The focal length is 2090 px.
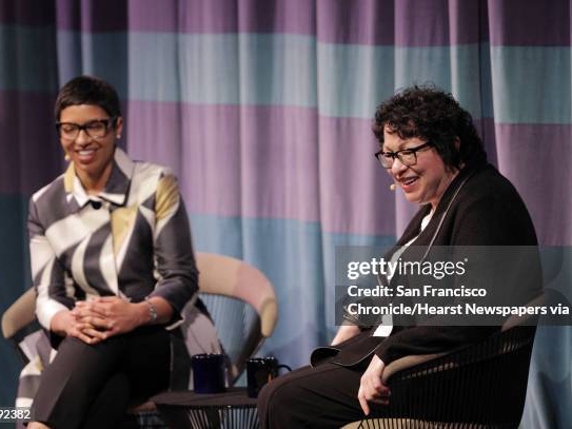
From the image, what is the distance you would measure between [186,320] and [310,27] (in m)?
1.53

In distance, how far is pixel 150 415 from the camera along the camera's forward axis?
20.0 feet

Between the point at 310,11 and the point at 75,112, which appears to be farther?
the point at 310,11

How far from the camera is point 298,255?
24.6 feet

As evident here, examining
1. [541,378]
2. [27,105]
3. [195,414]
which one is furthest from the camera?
[27,105]

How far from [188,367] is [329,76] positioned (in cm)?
145

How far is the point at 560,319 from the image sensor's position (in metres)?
6.43

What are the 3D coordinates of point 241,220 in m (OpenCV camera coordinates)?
(-0.16, 0.02, 7.73)

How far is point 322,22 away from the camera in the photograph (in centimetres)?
711

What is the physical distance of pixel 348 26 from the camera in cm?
710

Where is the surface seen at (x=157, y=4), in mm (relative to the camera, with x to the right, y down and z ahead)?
(-482, -786, 7822)

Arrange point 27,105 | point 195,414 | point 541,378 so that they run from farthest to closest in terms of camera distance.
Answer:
1. point 27,105
2. point 541,378
3. point 195,414

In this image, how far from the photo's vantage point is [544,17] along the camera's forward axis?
21.2ft

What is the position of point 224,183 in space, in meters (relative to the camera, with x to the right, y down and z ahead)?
(-0.23, -0.11, 7.72)

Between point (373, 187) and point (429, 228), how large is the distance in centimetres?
203

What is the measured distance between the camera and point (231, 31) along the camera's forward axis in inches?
300

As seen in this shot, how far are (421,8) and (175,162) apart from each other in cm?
148

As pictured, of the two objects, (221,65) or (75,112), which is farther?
(221,65)

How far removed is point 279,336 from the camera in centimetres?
758

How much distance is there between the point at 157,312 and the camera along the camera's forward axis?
5.87 m

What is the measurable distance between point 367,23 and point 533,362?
4.30 feet

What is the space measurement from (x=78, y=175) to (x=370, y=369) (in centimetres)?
178
